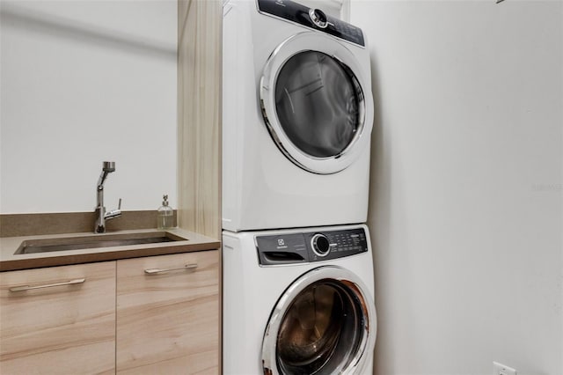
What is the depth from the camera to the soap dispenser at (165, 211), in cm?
181.4
